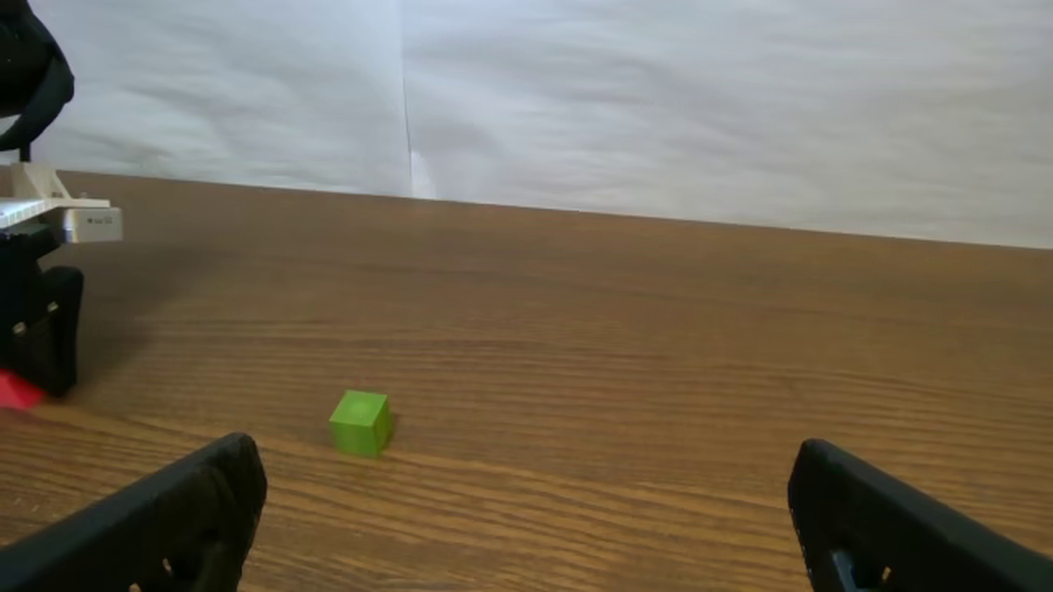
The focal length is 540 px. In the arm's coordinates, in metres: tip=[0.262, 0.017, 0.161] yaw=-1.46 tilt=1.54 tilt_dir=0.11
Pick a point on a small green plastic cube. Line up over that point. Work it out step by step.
Small green plastic cube: at (359, 421)
Going straight down, the gripper lands: below the image
Offset right in the image ≈ -0.092 m
Offset up in the image ≈ 0.156 m
Image right, in the arm's axes = (cos(yaw), sin(yaw)) = (cos(-1.46), sin(-1.46)) = (0.111, -0.994)
Image up, in the arm's axes = (-sin(yaw), cos(yaw)) = (0.994, 0.111)
Move = offset right × image right + offset up × image up = -0.092 × (0.111, -0.994) + 0.156 × (0.994, 0.111) = (0.145, 0.109) m
New position = tip + move = (0.262, 0.017) + (0.145, 0.109) = (0.407, 0.126) m
Distance to move = √(0.145² + 0.109²) = 0.181 m
Lined up before the move (within 0.02 m)? 0.181 ≥ 0.02, so no
